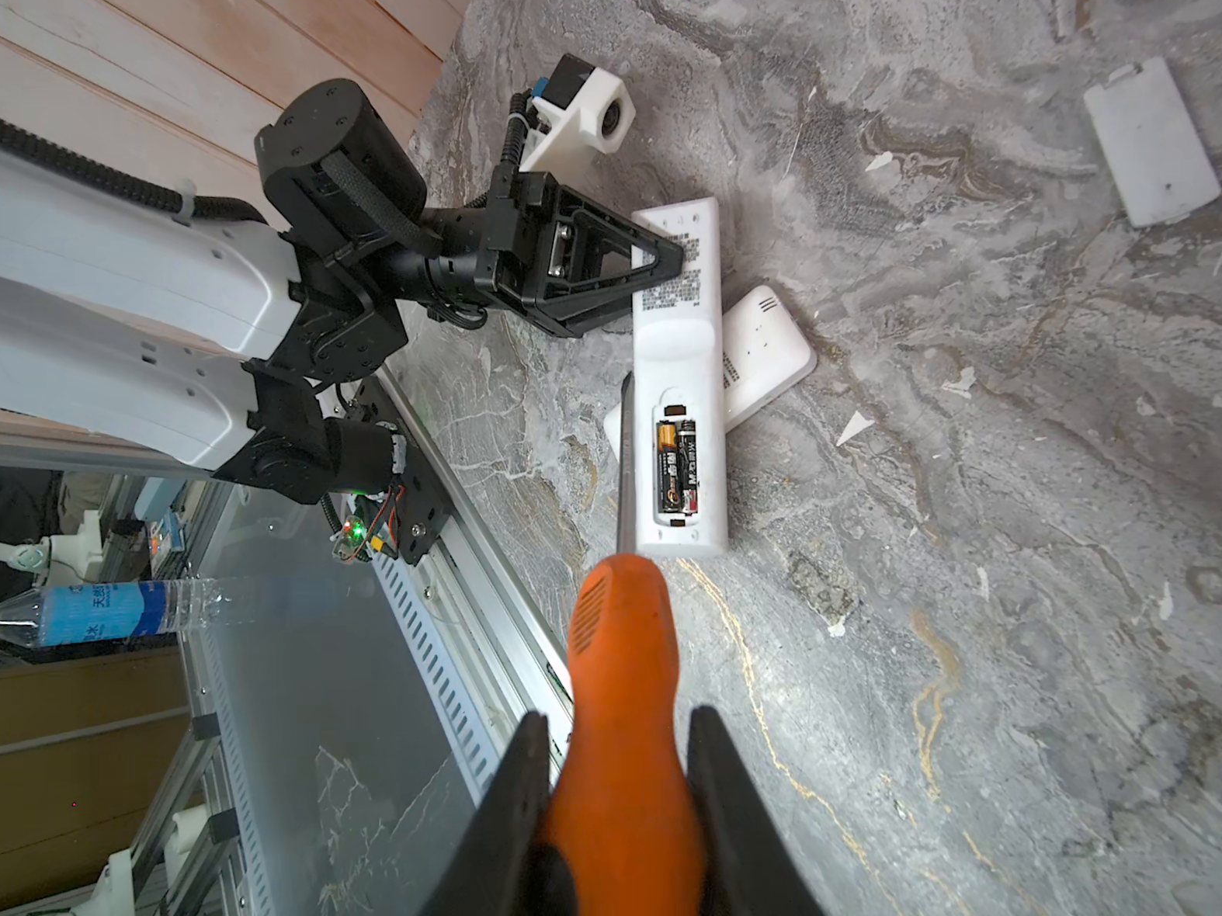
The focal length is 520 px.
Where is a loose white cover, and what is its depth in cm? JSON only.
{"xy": [1150, 142], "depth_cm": 20.5}
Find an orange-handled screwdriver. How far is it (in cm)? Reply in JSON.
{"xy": [626, 645], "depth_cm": 9.1}
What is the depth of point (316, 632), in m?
0.55
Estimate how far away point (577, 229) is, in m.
0.29
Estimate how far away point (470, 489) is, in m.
0.43
